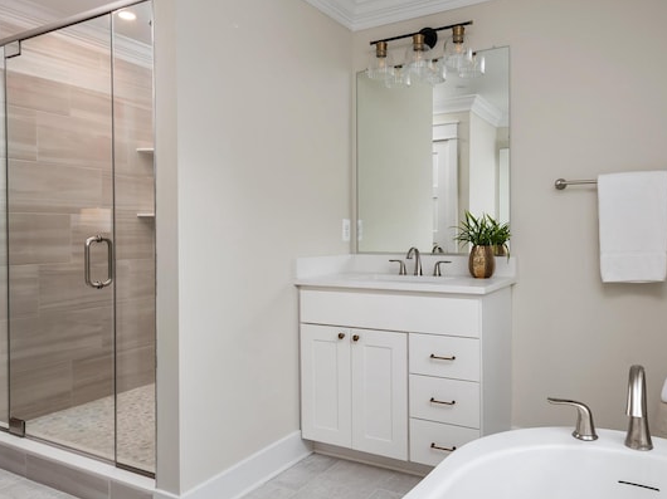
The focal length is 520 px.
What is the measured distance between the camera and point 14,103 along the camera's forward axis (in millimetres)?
2685

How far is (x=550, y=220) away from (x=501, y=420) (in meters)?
1.01

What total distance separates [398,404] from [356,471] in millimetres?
426

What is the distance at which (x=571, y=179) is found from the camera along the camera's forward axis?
2.49 metres

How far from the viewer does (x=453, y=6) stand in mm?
2780

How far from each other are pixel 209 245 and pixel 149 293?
31cm

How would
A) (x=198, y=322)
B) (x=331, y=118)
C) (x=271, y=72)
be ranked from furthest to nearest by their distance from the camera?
(x=331, y=118)
(x=271, y=72)
(x=198, y=322)

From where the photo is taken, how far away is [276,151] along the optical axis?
2509mm

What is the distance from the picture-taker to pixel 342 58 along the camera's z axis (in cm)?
303

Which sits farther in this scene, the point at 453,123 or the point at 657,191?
the point at 453,123

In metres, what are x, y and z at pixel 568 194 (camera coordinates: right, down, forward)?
(1.16, -0.27, 2.50)

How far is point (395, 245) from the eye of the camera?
301cm

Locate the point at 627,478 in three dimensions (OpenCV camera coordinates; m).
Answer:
(0.78, 0.61, 1.36)

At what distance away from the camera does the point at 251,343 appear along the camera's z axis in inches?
93.2

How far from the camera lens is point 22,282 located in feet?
8.88

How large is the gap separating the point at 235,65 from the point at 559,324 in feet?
6.42

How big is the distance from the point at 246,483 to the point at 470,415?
1019 mm

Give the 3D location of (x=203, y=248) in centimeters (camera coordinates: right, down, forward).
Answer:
(-52, -1, 211)

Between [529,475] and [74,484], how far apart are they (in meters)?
1.89

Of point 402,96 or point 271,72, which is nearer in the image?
point 271,72

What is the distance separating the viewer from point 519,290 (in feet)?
8.62

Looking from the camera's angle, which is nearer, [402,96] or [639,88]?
[639,88]

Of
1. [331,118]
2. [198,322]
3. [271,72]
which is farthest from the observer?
[331,118]
